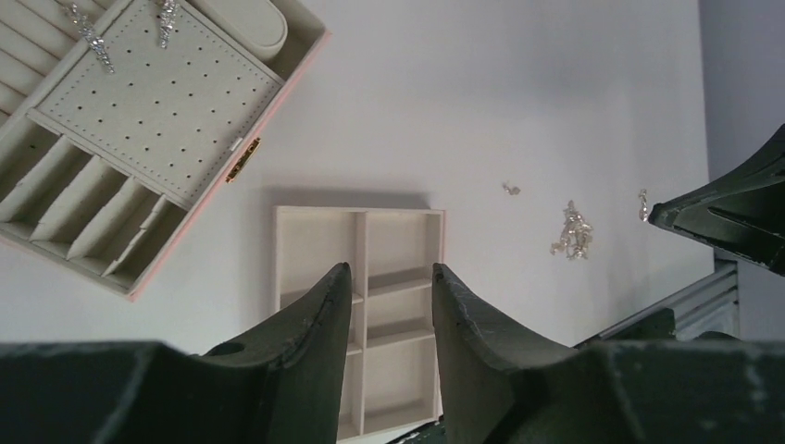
Operator: Does the pink jewelry box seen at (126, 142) lie left or right of the jaws?
Robot: left
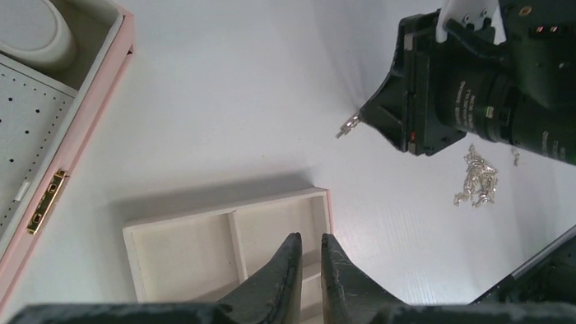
Operator: Does the pink jewelry box seen at (69, 131) lie left or right of the jaws?
Robot: left
